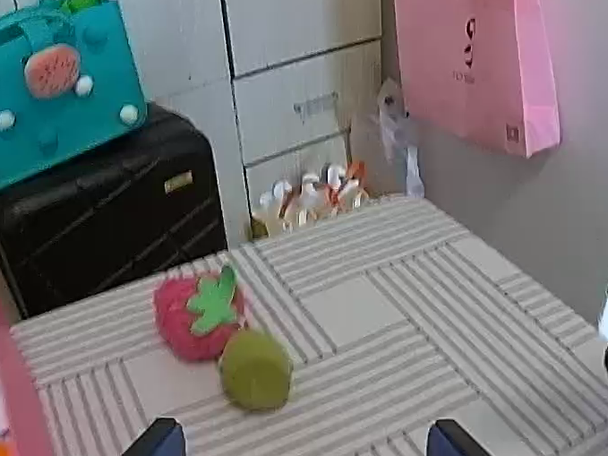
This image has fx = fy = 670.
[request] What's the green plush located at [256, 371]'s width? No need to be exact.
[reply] About 4 centimetres.
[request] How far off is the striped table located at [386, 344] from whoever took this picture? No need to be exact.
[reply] About 42 centimetres.
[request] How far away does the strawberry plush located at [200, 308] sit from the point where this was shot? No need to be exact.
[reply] About 41 centimetres.
